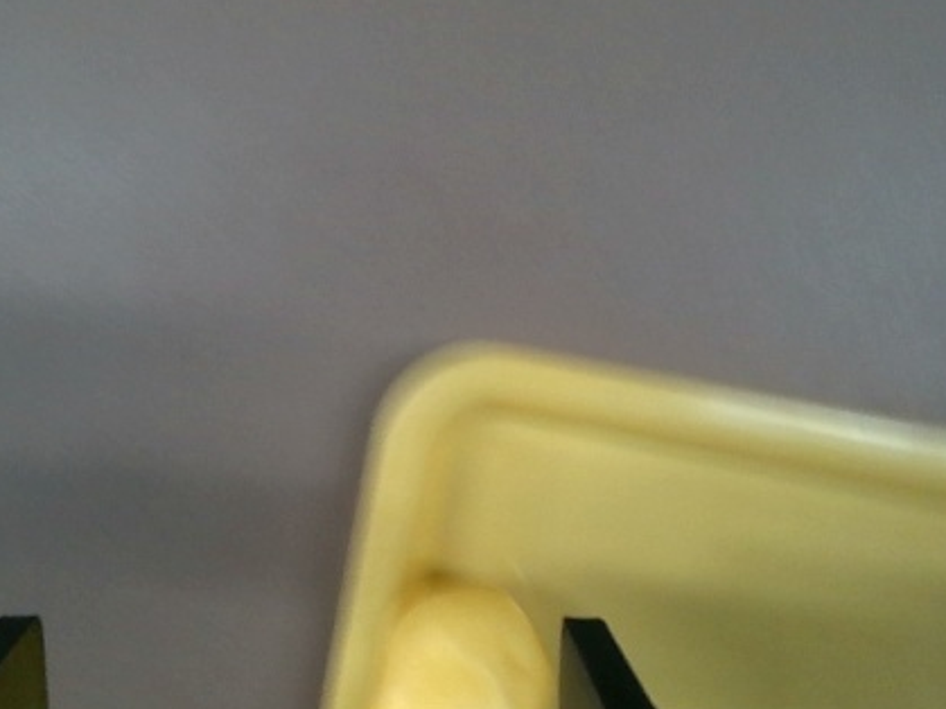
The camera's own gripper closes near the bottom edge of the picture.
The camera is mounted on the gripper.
the yellow potato fingertip range	12.6 cm
